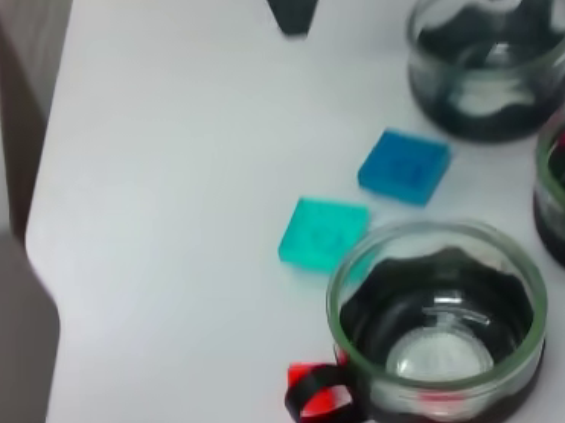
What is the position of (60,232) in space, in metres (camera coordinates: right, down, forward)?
(-0.104, 0.010, 0.438)

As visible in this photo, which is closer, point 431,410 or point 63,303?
point 431,410

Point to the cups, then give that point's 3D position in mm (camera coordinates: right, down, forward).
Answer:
[440,324], at (63, 45, 365)

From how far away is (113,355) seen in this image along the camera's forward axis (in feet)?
1.26

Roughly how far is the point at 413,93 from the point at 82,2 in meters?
0.24

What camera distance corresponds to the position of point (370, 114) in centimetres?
46.0

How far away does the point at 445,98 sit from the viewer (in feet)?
1.36

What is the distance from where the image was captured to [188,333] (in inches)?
15.17

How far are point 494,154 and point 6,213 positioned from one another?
1.495 feet

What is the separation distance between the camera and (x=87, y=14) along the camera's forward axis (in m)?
0.56

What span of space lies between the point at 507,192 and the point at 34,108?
77.5 centimetres

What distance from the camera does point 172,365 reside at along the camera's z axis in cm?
37.6

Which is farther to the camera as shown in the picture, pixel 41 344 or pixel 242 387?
pixel 41 344

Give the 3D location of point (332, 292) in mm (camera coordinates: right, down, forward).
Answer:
(18, 29, 330)

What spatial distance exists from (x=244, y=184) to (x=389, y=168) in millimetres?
70

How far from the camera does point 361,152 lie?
44.3 centimetres

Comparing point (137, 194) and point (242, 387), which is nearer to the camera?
point (242, 387)

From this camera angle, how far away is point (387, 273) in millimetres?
356
